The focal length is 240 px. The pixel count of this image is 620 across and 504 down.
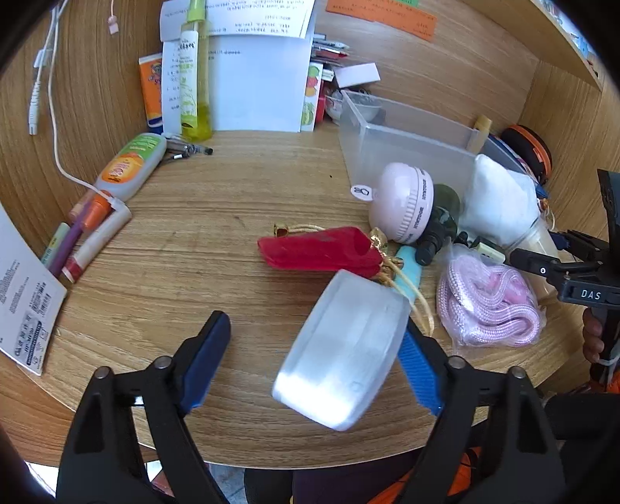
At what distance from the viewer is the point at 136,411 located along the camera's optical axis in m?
0.08

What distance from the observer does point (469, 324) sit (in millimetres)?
120

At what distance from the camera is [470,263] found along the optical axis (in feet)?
0.52

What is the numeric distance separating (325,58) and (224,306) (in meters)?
0.34

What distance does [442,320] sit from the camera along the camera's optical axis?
0.14 m

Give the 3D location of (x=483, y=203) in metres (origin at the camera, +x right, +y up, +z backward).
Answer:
(0.150, 0.041, -0.164)

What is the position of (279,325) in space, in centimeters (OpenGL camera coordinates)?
(-1.8, -4.4, -13.6)

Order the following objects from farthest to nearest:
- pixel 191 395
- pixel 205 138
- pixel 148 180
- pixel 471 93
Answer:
pixel 471 93 → pixel 205 138 → pixel 148 180 → pixel 191 395

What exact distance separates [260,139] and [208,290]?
0.23 meters

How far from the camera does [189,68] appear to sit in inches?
7.77

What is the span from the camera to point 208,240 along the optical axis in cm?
17.0

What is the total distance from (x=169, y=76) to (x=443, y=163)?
1.207 ft

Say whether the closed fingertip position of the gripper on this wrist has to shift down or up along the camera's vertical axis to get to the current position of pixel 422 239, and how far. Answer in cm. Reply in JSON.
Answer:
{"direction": "up", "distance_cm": 4.4}

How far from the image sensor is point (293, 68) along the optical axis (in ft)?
0.82

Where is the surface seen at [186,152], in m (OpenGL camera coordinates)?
(-0.150, 0.119, -0.242)

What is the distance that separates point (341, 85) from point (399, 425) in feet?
1.37

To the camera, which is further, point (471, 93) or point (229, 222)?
point (471, 93)

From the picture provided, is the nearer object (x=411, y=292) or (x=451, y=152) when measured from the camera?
(x=411, y=292)

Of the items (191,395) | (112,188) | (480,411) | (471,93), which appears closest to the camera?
(191,395)

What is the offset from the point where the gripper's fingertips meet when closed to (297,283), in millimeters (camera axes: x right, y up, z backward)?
(-9, 13, -26)

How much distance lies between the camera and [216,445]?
0.08 metres

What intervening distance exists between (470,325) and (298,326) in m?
0.11

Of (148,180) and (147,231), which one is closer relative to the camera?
(147,231)

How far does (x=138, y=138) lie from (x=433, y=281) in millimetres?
348

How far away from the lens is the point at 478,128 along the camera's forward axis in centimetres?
38.6

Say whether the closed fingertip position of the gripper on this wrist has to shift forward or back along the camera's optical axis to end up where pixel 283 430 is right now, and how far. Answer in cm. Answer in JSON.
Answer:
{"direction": "back", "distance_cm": 3.5}

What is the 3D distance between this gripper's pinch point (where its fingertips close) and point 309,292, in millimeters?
24
